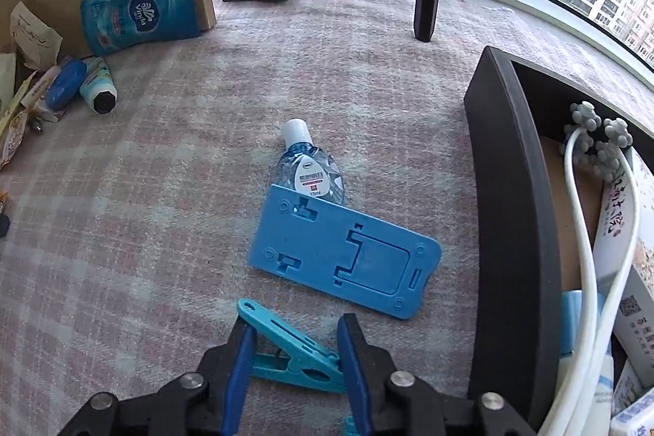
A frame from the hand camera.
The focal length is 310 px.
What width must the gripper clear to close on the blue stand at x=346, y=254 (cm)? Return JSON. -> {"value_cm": 3.6}
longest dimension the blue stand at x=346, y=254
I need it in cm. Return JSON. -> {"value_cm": 7.5}
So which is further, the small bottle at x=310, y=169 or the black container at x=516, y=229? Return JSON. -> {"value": "small bottle"}
